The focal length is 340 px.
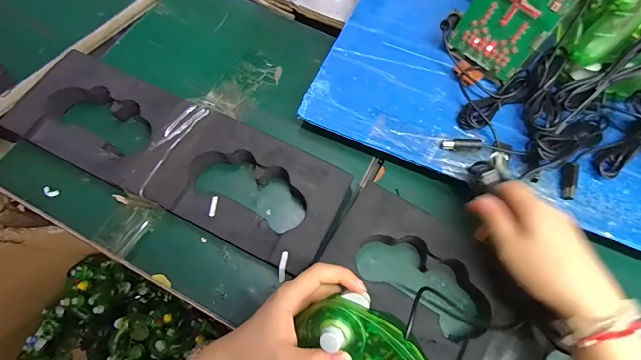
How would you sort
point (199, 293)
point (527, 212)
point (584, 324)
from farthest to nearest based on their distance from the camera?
point (199, 293)
point (527, 212)
point (584, 324)

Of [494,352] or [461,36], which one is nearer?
[494,352]

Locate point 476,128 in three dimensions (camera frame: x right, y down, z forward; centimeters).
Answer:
(18.2, -6.0, 40.2)

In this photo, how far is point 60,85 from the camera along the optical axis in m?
0.432

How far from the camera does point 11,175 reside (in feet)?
1.364

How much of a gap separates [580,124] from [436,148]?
16.5cm

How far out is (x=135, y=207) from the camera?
1.319 ft

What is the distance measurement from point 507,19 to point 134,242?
0.485 metres

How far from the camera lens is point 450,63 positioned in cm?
44.4

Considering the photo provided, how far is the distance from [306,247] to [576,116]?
1.128ft

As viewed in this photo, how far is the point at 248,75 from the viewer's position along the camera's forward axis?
0.475 meters

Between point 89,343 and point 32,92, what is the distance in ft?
2.619

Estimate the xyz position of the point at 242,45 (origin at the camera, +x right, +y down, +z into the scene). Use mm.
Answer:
(-113, -195, 498)

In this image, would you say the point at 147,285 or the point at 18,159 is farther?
the point at 147,285

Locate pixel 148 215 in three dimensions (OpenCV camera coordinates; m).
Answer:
(-0.199, 0.041, 0.399)

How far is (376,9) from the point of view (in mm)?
482

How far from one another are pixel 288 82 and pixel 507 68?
27.3cm

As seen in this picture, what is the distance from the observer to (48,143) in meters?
0.409

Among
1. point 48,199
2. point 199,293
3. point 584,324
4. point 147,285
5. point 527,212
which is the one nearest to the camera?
point 584,324

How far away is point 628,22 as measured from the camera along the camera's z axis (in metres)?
0.355

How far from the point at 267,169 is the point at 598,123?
38.0 cm

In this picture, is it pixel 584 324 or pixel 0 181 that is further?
pixel 0 181

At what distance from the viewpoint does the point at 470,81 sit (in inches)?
16.60
